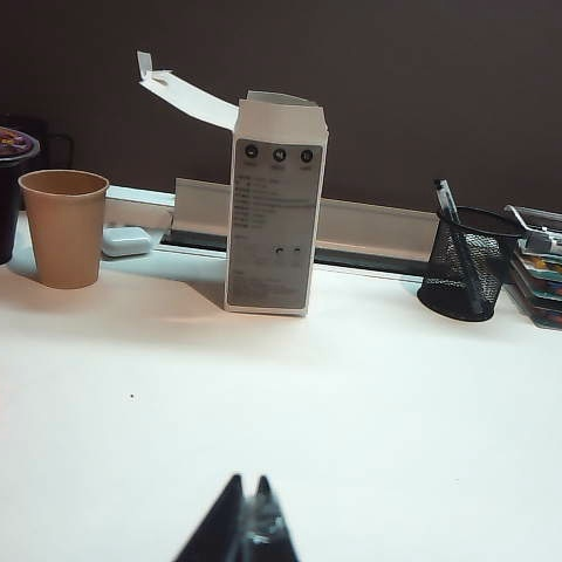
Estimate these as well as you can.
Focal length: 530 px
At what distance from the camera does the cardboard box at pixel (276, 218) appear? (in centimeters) Roughly 45.8 centimeters from the viewpoint.
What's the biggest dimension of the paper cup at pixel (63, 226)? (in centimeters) It's about 11.0 centimeters long.
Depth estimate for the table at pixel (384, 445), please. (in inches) It's 14.3 inches away.
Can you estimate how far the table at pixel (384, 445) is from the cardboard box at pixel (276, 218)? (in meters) The distance is about 0.207 meters.
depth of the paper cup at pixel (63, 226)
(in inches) 18.0 inches from the camera.
